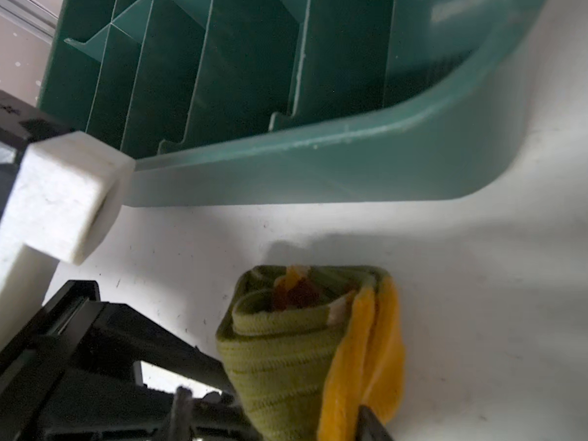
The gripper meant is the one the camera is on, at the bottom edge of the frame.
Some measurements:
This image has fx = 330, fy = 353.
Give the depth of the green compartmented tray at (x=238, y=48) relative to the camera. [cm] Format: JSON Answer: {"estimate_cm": 16.2}
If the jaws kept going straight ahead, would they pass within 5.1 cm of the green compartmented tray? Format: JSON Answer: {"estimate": false}
